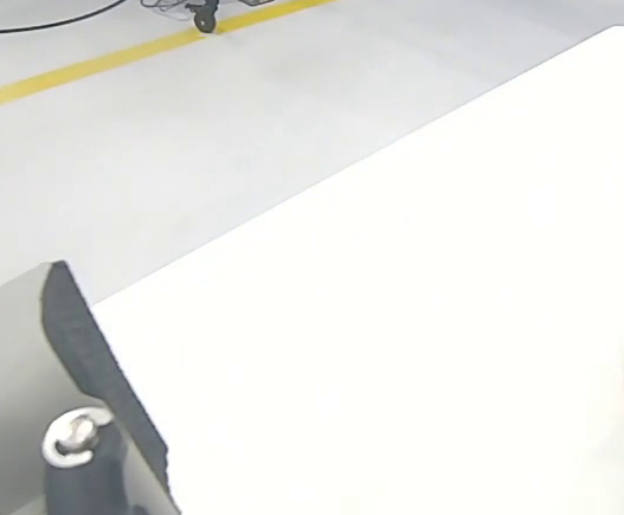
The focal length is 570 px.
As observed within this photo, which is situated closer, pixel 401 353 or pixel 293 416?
pixel 293 416

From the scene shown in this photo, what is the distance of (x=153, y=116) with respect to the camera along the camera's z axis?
1680mm

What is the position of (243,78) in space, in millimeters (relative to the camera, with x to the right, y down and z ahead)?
(-213, -562, 1852)

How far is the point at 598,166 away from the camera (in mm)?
497

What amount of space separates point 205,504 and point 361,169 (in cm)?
29.1

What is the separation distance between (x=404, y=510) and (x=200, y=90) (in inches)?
66.23

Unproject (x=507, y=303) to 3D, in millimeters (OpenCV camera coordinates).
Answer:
(133, 31, 374)

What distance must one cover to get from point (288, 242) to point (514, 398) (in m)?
0.19

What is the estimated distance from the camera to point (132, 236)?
1.32 metres

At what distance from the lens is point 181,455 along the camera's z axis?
295 mm

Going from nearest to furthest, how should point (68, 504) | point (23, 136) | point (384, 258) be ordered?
point (68, 504) → point (384, 258) → point (23, 136)

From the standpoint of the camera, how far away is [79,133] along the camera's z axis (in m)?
1.61

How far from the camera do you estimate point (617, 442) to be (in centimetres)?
30.0

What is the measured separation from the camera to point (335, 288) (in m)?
0.38

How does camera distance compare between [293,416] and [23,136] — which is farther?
[23,136]

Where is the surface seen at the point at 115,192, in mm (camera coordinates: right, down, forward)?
(-462, -154, 1429)

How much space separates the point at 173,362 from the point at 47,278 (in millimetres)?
245

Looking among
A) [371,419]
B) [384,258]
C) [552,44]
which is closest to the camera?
[371,419]

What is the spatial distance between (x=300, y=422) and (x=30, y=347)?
23.7 cm

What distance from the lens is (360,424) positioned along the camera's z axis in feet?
1.01

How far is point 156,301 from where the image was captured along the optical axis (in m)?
0.37

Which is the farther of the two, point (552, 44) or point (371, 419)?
point (552, 44)

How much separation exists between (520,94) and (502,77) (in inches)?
59.30
